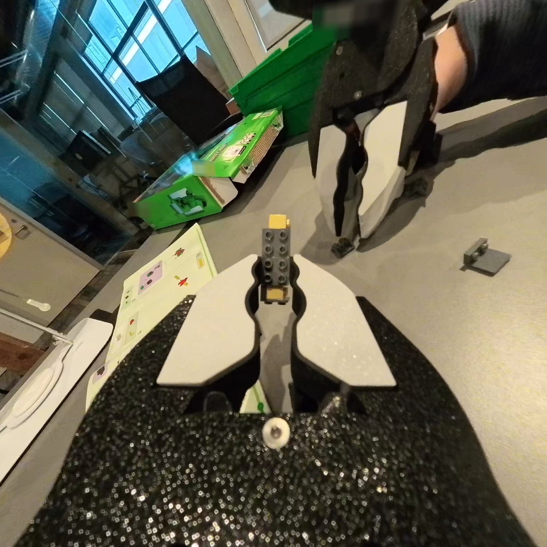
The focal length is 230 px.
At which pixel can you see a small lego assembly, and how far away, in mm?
(276, 260), 129 mm

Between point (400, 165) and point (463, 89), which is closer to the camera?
point (400, 165)

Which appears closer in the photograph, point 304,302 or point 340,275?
point 304,302

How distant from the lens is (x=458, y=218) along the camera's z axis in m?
0.17

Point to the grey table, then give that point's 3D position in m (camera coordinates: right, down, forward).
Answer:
[444,340], at (0.095, 0.037, 0.128)

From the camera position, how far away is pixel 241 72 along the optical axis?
10.873 feet

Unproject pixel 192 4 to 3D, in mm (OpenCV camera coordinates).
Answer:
(-1033, -3429, 2924)

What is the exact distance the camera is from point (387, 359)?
70mm

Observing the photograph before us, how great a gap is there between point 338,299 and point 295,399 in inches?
3.52

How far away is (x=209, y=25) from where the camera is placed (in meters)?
3.04

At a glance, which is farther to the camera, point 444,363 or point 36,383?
point 36,383

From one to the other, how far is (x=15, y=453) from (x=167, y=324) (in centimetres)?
36.2

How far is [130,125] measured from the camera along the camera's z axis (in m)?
4.18

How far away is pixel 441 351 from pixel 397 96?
166mm

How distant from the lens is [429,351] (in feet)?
0.42

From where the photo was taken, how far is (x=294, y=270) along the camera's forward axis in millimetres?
116

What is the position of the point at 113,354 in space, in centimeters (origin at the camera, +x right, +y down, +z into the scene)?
(-19.8, 10.1, 28.4)

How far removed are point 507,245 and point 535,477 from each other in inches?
4.68

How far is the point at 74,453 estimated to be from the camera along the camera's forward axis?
50 millimetres

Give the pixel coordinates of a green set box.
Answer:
(207, 177)
